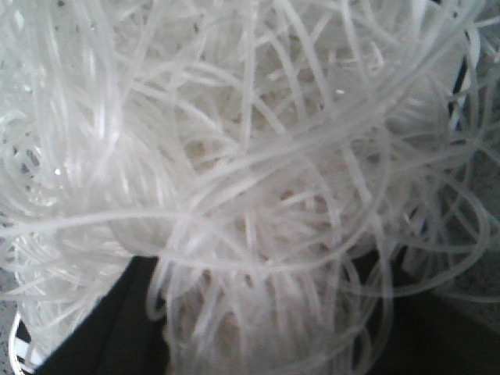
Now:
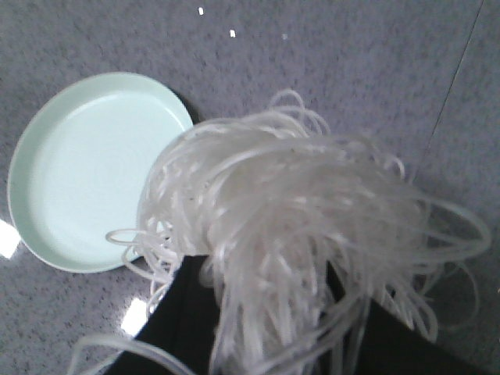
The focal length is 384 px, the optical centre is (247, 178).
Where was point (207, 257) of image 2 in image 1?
on the gripper
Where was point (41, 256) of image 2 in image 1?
out of view
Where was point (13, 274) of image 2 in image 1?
out of view
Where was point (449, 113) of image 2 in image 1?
out of view
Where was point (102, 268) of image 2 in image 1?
out of view
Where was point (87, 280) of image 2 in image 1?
out of view
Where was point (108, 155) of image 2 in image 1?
out of view
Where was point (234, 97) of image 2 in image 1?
out of view
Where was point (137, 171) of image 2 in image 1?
out of view
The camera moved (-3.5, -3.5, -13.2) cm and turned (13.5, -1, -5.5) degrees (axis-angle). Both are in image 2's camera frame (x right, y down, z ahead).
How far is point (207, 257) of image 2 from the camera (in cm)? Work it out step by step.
Match in image 1: it moves with the camera, so can't triangulate
Depth ≈ 10.5 cm
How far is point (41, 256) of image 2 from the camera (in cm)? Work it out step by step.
Match in image 1: out of view, so can't triangulate
Depth ≈ 33.0 cm
